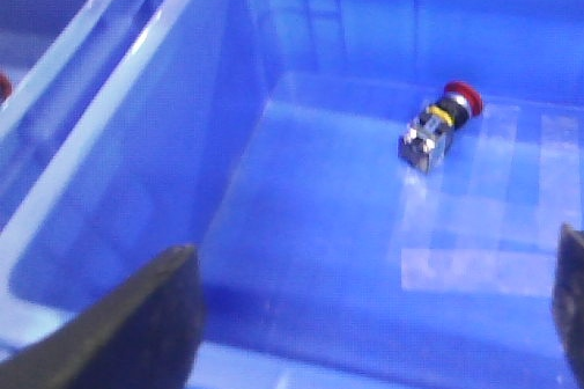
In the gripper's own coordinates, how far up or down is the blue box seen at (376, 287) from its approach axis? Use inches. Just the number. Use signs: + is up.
-7.1
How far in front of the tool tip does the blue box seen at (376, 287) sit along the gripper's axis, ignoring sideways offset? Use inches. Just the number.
9.6
